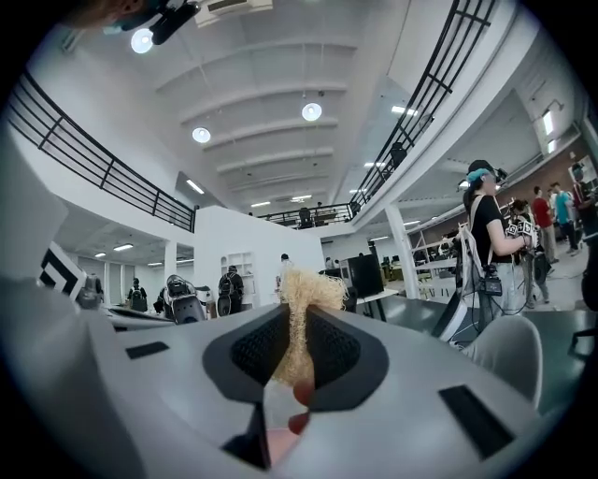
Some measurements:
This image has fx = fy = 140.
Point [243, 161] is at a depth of 517 centimetres.
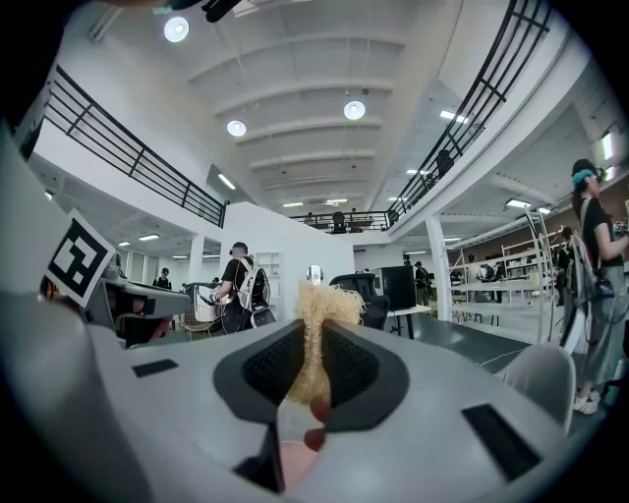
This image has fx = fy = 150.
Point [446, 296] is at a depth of 240 centimetres.
